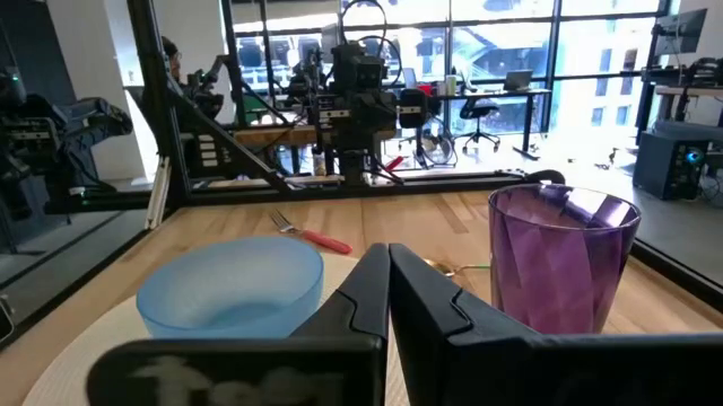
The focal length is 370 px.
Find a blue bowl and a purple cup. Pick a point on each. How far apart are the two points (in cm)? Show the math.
Blue bowl: pixel (237, 291), depth ≈ 41.8 cm
Purple cup: pixel (571, 281), depth ≈ 20.2 cm
Offset across the image ≈ 26.2 cm
Depth offset = 41.8 − 20.2 = 21.6 cm
Straight-line distance = √(offset across the image² + depth offset²) = √(26.2² + 21.6²) = 34.0 cm
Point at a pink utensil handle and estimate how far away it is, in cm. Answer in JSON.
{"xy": [345, 247], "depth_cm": 54.1}
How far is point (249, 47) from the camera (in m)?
4.145
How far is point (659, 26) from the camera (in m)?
3.496
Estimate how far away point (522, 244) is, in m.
0.209
